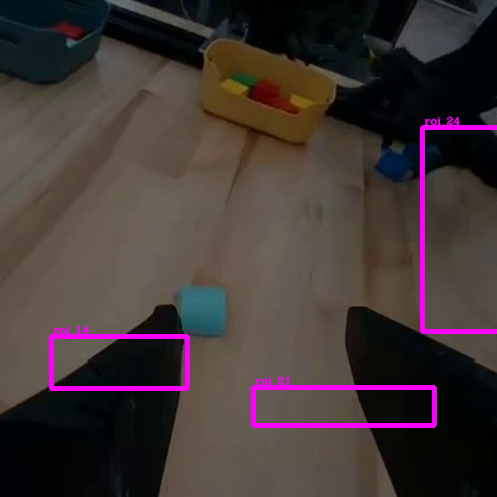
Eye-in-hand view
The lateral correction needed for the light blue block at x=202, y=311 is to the left.
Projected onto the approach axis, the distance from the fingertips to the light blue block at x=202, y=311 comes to 16.2 cm.
